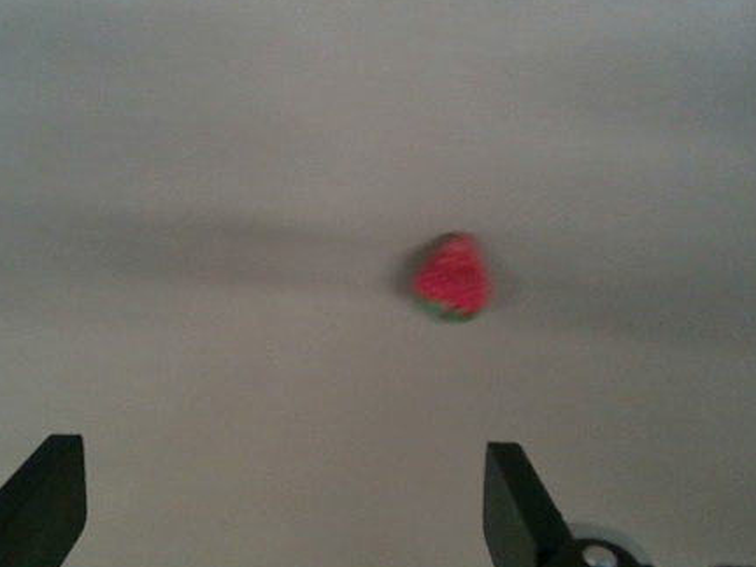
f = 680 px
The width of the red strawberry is 3.2 centimetres.
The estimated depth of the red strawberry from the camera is 29.0 centimetres.
